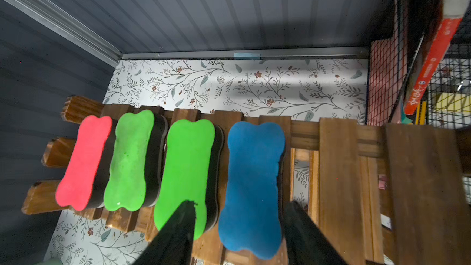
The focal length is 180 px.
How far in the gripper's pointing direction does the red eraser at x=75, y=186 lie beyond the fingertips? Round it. Still 4 cm.
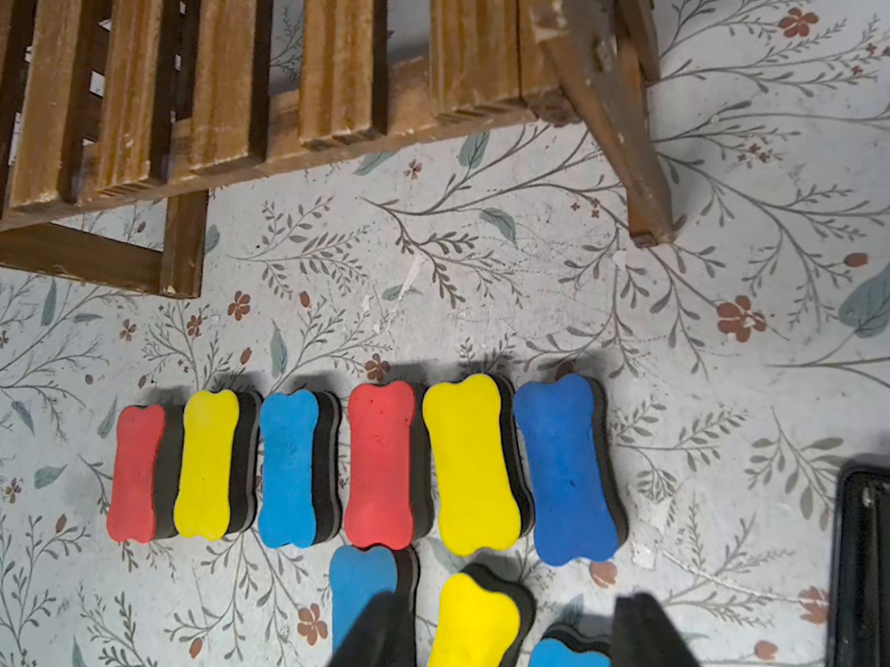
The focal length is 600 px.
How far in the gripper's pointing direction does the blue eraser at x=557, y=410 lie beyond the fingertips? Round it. Still 14 cm.
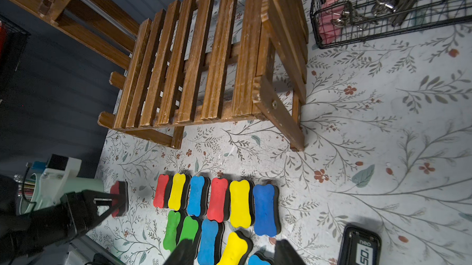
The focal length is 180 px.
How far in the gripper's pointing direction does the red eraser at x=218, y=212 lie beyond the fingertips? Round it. Still 17 cm.
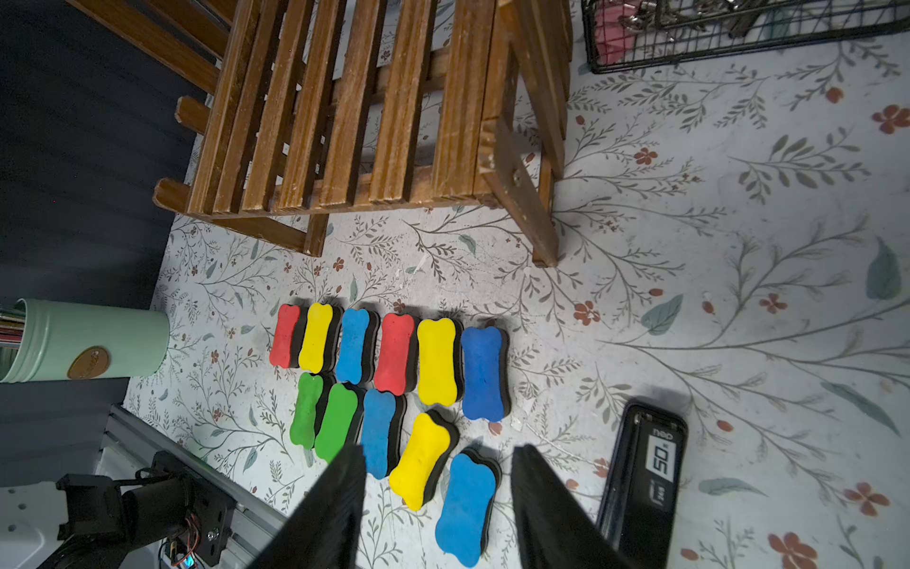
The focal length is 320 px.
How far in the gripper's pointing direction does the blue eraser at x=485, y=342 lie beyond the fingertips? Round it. Still 16 cm.
